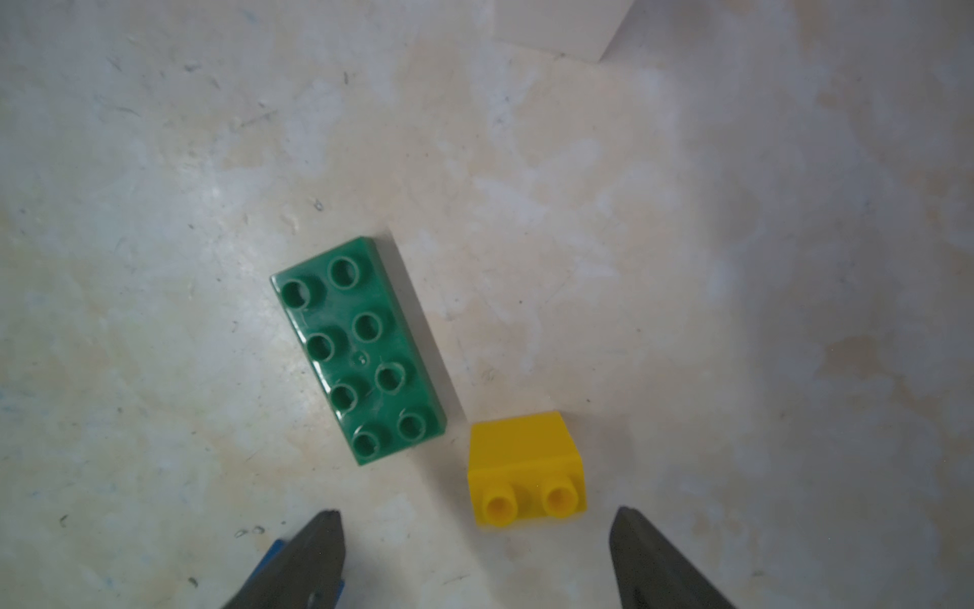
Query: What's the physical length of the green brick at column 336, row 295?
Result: 0.06 meters
